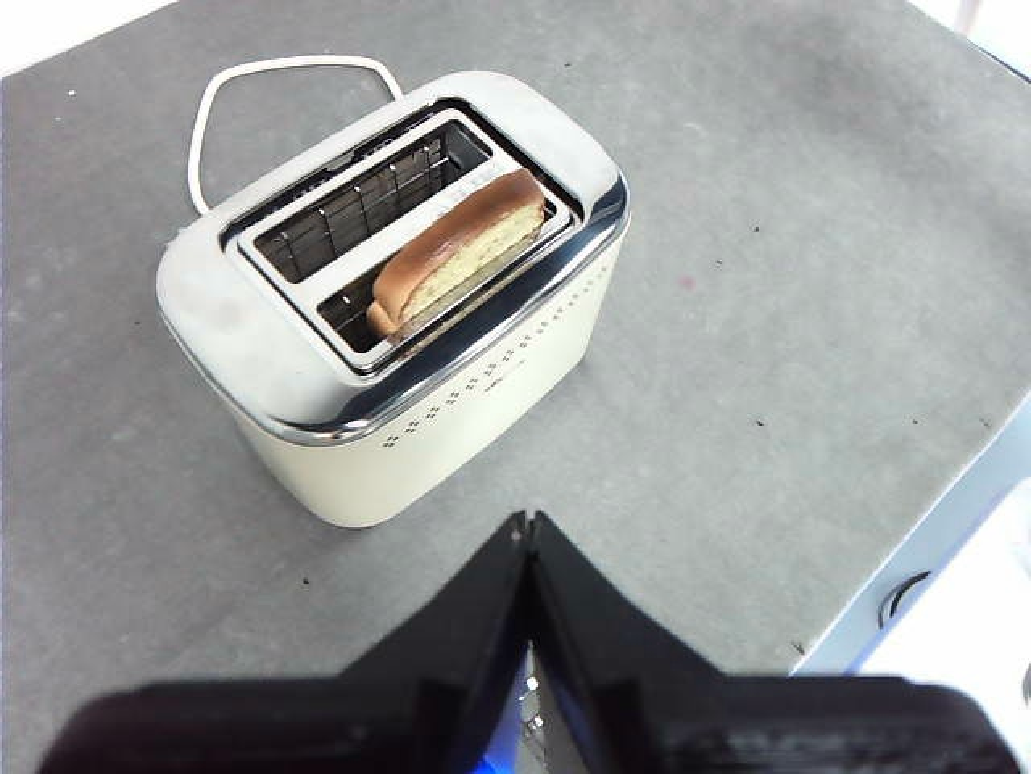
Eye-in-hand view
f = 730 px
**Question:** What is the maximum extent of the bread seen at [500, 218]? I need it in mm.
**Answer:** Estimated 102 mm.

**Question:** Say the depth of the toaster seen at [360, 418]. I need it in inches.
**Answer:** Looks like 13.5 in.

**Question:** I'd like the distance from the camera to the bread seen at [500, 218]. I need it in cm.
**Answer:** I'd say 36.1 cm.

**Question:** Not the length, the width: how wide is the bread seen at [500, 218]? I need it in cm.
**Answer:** Somewhere near 3.0 cm.

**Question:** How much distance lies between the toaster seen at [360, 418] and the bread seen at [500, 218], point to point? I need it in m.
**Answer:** approx 0.119 m

